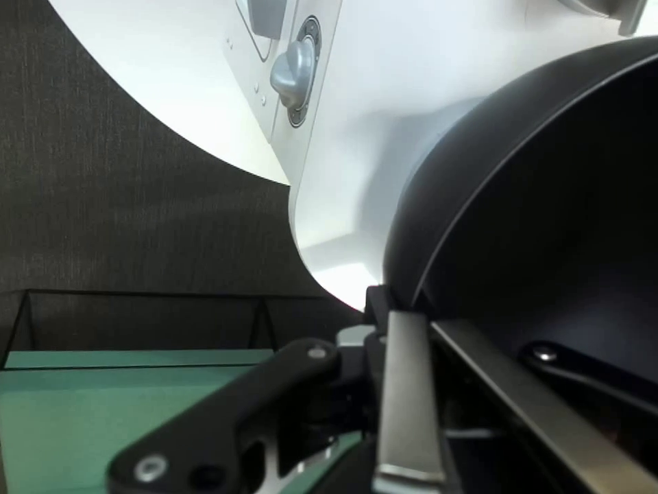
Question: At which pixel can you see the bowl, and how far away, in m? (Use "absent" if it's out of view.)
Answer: (604, 206), 0.21m

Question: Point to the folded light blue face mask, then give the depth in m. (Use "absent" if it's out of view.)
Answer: absent

